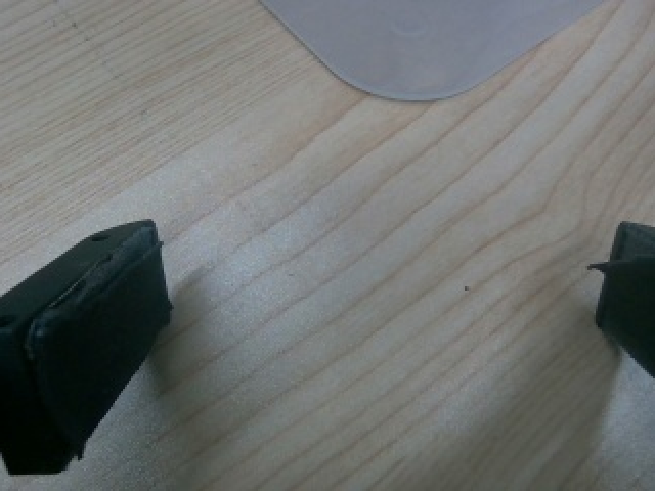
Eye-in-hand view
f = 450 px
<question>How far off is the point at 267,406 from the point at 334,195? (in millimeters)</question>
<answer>49 millimeters</answer>
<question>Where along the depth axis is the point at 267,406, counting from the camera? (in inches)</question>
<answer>3.5 inches</answer>
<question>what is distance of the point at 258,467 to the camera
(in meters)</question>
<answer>0.084 meters</answer>
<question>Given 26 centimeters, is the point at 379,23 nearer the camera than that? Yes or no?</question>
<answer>Yes</answer>
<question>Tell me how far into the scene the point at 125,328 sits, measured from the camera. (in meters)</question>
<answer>0.074 meters</answer>
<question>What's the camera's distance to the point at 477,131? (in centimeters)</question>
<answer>11.2 centimeters</answer>
